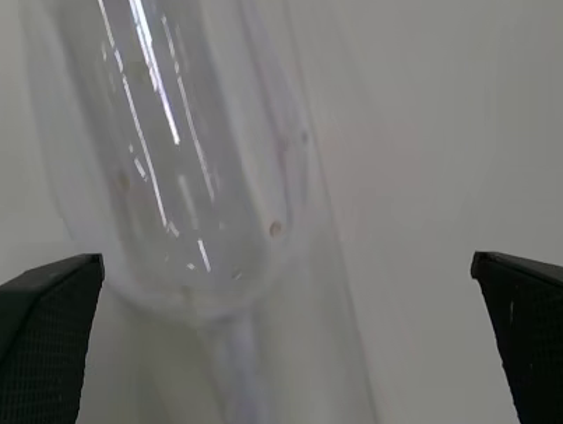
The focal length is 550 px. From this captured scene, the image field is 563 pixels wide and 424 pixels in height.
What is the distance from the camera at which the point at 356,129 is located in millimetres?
243

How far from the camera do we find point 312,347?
0.225m

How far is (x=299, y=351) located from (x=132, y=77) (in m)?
0.122

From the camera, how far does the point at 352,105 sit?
0.242 m

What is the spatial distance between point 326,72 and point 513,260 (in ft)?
0.514

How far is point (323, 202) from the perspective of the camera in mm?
231

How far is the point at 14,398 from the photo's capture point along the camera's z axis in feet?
0.204

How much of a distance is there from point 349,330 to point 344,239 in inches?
1.52

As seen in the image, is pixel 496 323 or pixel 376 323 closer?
pixel 496 323

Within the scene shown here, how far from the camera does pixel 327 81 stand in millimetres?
236

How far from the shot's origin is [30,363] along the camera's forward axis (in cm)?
6.7

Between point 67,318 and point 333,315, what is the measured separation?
0.532ft

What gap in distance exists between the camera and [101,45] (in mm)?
178

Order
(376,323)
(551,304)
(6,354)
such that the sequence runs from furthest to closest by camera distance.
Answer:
(376,323)
(551,304)
(6,354)

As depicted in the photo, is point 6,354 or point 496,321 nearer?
point 6,354

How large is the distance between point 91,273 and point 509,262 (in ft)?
0.233

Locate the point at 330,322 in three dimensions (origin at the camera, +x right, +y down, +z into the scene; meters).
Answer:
(0.020, 0.046, 0.231)

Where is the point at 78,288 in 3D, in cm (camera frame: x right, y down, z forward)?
(-3.3, 1.3, 8.7)

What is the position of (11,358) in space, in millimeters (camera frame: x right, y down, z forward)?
(-32, 17, 62)

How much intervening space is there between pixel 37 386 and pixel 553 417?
7.1 cm

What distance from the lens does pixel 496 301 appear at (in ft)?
0.321

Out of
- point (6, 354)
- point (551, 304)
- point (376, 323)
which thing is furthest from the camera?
point (376, 323)
